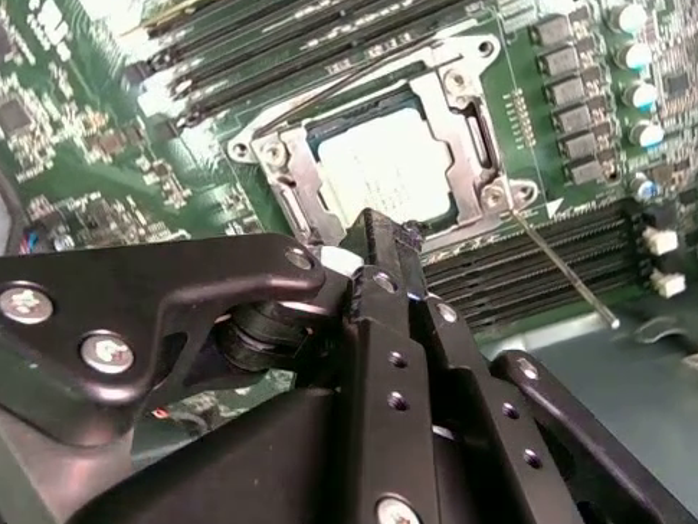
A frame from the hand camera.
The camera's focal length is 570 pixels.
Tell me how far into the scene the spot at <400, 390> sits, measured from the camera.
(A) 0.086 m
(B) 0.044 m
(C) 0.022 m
A
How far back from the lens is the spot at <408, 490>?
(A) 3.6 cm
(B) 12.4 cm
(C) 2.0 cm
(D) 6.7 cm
D
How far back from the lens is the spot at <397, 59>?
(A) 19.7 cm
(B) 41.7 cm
A
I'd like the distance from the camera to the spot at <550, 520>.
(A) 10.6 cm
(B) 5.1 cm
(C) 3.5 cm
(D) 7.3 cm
D
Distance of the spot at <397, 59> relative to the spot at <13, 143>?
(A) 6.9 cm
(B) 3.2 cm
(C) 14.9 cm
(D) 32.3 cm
C
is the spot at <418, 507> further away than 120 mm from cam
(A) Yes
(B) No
B
